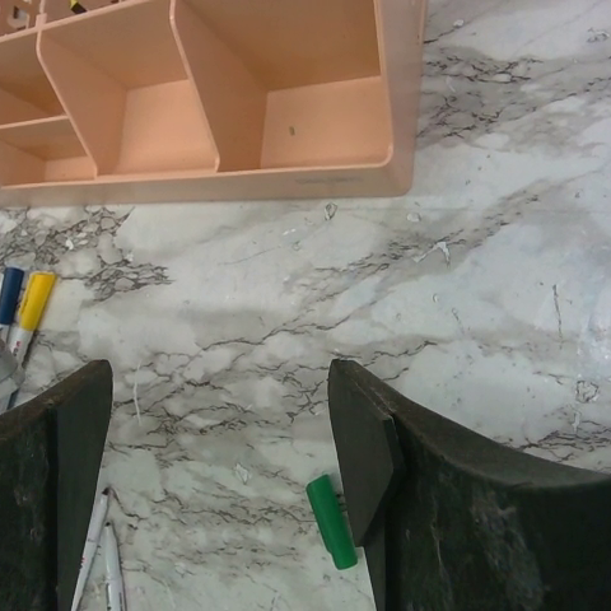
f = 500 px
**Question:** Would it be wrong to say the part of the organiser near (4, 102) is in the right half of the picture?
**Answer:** yes

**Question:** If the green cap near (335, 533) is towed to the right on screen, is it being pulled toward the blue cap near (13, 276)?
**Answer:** no

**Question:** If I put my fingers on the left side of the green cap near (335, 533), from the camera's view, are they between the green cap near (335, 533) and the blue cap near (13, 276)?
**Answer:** yes

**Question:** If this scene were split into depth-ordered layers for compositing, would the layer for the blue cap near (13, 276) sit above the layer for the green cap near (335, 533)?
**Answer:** no

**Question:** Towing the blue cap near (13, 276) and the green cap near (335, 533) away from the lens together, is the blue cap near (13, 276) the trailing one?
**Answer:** no

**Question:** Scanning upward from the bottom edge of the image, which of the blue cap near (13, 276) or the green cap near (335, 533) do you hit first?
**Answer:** the green cap

